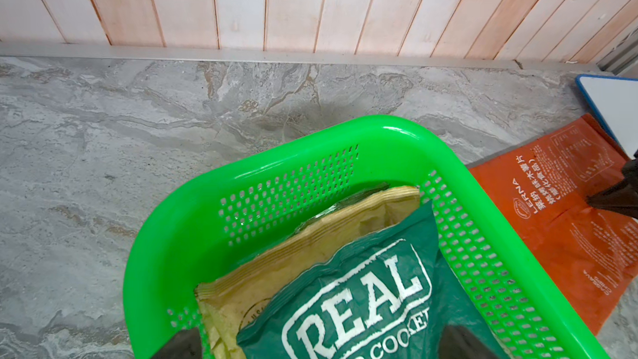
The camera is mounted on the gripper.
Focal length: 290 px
claw alignment to the crinkled dark green REAL bag located at (341, 342) (mm; use signs: + is right and up): [15, -107]
the green basket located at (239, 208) sideways distance from gripper (mm; positive means right): -63
axial distance tip to the crinkled dark green REAL bag located at (341, 342) (mm): 72
jaw tips to the orange-red bag located at (592, 248) forward along the gripper's pointing direction (mm): 210
the orange-red bag located at (592, 248) side relative to gripper (left/right): right
